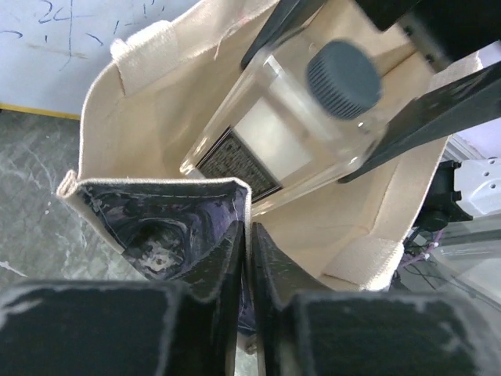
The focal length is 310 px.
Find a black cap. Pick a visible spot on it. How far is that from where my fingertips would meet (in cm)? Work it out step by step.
Where the fingertips would meet: at (252, 228), depth ≈ 14.9 cm
Black cap: at (343, 78), depth ≈ 13.2 cm
Forward = object depth - fingertip depth = 13.2 - 14.9 = -1.7 cm
Right of the fingertips ≈ 3.9 cm
Down from the fingertips ≈ -6.7 cm
Distance = √(forward² + right² + down²) = √((-1.7)² + 3.9² + (-6.7)²) = 7.9 cm
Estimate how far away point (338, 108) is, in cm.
13.6
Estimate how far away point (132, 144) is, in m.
0.200
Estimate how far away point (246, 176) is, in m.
0.198
